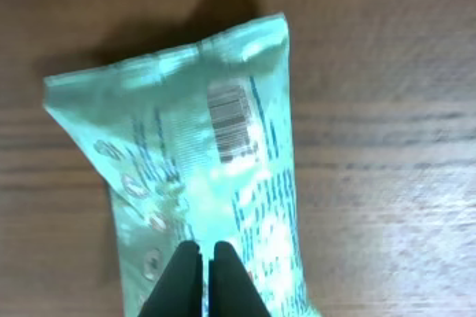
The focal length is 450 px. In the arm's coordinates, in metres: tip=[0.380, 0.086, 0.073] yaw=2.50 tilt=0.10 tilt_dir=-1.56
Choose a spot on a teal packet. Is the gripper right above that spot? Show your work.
Teal packet: at (172, 115)
Going straight down, the gripper lands at: (213, 147)
Gap right in the picture ~ -0.014 m
Gap up in the picture ~ 0.009 m
Picture right, in the arm's axes = (cos(yaw), sin(yaw)) = (cos(2.50), sin(2.50)) = (-0.801, 0.598)
Picture up, in the arm's axes = (-sin(yaw), cos(yaw)) = (-0.598, -0.801)
Move = gap right * picture right + gap up * picture up = -0.014 * (-0.801, 0.598) + 0.009 * (-0.598, -0.801) = (0.006, -0.016) m
Goal = tip + move = (0.380, 0.086) + (0.006, -0.016) = (0.386, 0.070) m
Length of the move = sqrt(0.006**2 + (-0.016)**2) = 0.017 m
Lined up (within 0.02 m)? 0.017 < 0.02, so yes
